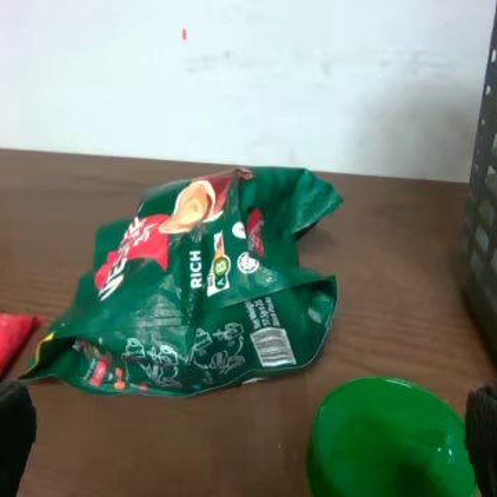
How is the green round cup positioned relative to the camera? Give its x, y, z in millimeters, where the axes are x right, y up, z backward.
Answer:
[56, -81, -180]
